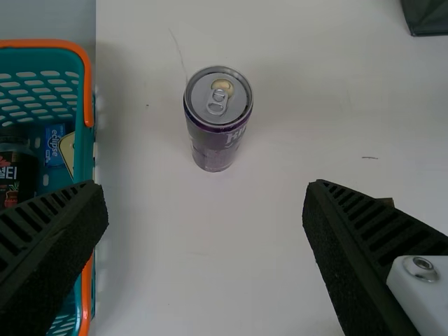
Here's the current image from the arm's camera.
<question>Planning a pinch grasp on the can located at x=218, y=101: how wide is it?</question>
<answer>5.0 centimetres</answer>
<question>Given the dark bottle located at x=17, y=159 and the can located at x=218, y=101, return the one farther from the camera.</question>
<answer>The dark bottle</answer>
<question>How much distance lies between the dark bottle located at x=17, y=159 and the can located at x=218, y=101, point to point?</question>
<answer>38.2 centimetres</answer>
